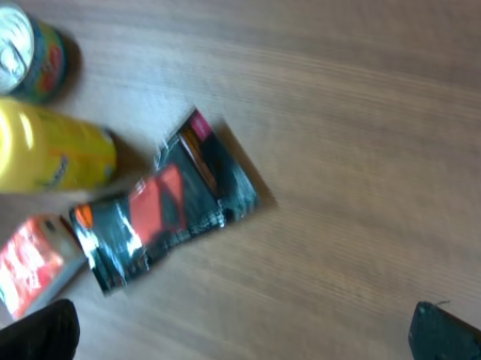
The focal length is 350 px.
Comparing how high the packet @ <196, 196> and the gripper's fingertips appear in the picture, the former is higher.
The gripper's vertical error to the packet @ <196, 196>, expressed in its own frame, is 4 centimetres down.
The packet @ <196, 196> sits 16 centimetres from the gripper's fingertips.
